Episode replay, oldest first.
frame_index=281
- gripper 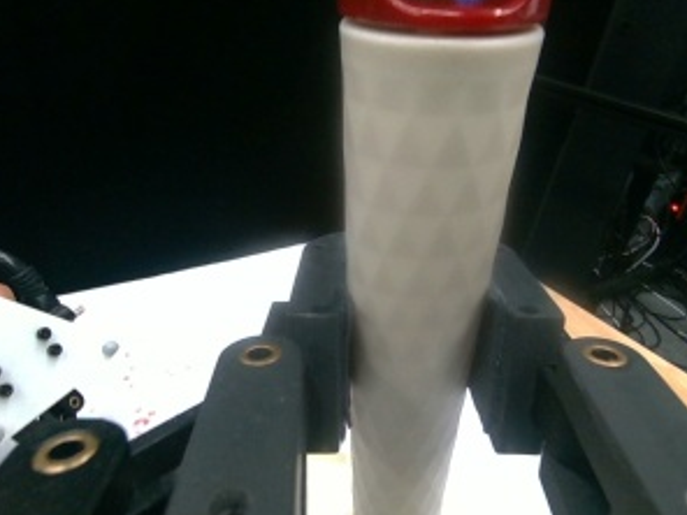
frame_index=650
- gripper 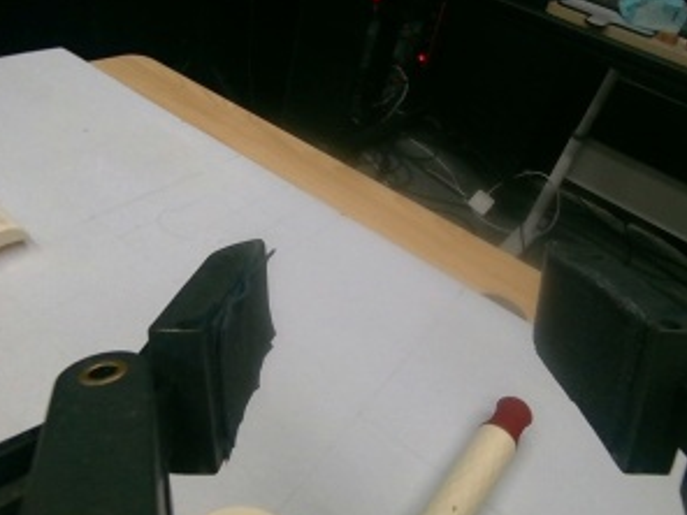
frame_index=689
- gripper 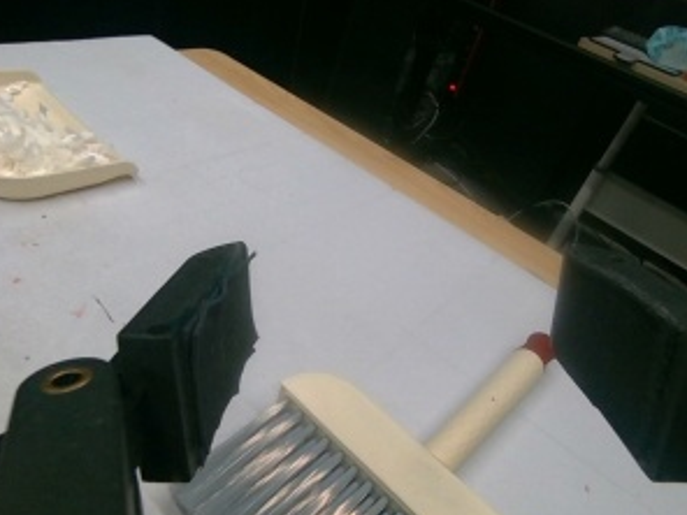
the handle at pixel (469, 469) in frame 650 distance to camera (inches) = 9.9
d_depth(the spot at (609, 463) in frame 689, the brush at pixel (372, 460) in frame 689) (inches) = 2.3
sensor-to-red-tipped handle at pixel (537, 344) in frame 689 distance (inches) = 12.8
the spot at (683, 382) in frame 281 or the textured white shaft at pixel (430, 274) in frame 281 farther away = spot at (683, 382) in frame 281
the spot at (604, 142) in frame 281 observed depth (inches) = 50.2
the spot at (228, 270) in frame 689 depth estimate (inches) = 3.5
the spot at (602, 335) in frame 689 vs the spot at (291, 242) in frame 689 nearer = spot at (602, 335) in frame 689
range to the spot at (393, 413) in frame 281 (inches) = 3.6
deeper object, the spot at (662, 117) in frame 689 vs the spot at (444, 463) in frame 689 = spot at (662, 117) in frame 689
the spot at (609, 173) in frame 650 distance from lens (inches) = 58.6
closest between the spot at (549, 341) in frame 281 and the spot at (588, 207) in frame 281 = spot at (549, 341) in frame 281
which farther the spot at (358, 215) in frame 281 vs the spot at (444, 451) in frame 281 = spot at (444, 451) in frame 281
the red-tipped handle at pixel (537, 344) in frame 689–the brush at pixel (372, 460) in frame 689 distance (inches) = 5.9
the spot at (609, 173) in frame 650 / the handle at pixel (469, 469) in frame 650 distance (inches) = 58.5
